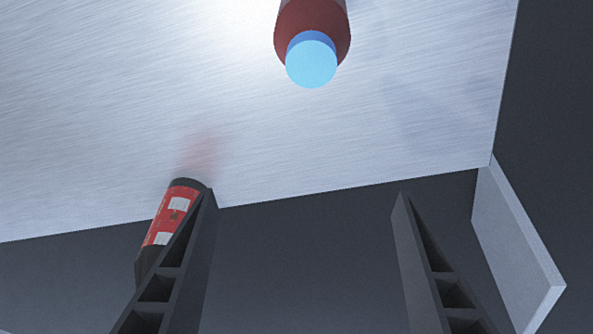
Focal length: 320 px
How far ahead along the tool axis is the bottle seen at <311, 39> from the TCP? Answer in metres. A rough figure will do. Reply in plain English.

In the gripper's forward direction, the gap from the tips to the bottle seen at <311, 39> measures 0.10 m.

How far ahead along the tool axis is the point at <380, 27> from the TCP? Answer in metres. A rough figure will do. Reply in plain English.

In the gripper's forward direction, the gap from the tips to the point at <380, 27> measures 0.21 m.

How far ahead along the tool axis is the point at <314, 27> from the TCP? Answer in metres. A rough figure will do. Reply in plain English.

In the gripper's forward direction, the gap from the tips to the point at <314, 27> measures 0.12 m.

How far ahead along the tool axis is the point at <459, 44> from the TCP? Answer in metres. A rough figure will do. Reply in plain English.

In the gripper's forward direction, the gap from the tips to the point at <459, 44> measures 0.20 m.

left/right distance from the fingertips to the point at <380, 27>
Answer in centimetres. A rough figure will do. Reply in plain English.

Lining my fingers up with the point at <380, 27> takes a sideways move of 6 cm to the right.

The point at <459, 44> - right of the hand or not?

yes

